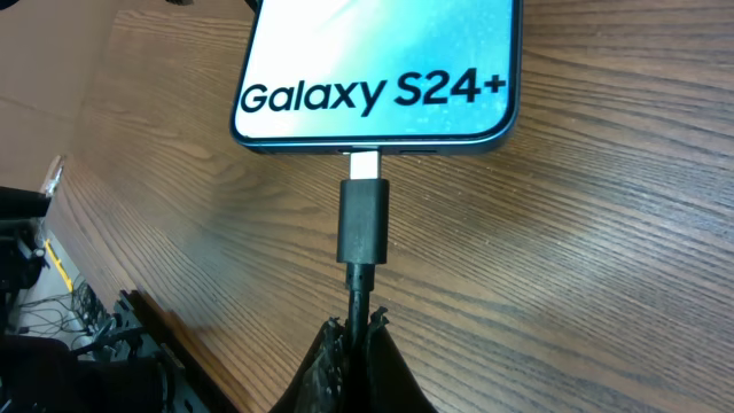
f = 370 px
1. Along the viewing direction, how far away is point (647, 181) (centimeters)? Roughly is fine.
20 centimeters
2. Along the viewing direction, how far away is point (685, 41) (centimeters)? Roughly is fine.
21 centimeters
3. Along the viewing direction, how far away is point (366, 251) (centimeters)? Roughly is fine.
9 centimeters
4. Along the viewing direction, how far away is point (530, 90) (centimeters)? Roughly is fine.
25 centimeters
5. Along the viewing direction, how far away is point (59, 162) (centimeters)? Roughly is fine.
74 centimeters
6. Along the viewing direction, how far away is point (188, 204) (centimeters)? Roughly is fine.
45 centimeters
